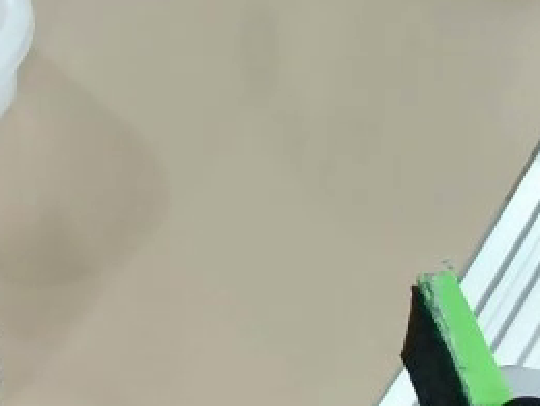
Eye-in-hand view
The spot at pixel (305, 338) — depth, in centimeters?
44.1 cm
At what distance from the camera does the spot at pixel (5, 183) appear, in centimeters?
42.5 cm
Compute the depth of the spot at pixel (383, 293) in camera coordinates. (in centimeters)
45.6 cm
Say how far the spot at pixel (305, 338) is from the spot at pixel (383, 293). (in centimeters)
5.7 cm
